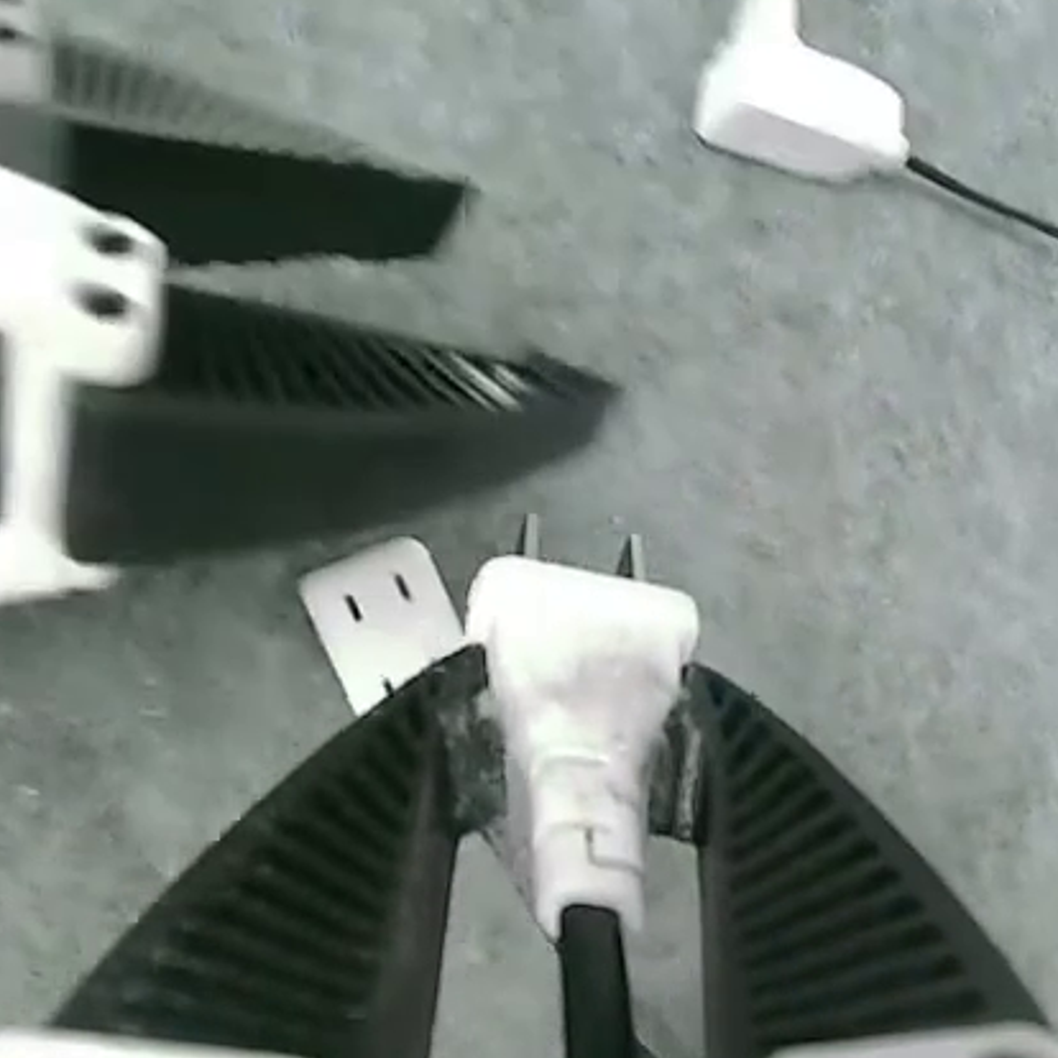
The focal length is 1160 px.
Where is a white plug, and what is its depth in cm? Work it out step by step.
Position in the image: (790, 106)
Opposite edges: (732, 25), (901, 99)
Size in the image = sqrt((901 - 732)^2 + (99 - 25)^2) = 184 px
Actual size ≈ 5.1 cm
Depth = focal length * actual size / size in the image = 1160 * 5.1 / 184 = 32.2 cm
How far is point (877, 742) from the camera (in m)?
0.339
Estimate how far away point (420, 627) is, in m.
0.296
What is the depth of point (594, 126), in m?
0.318
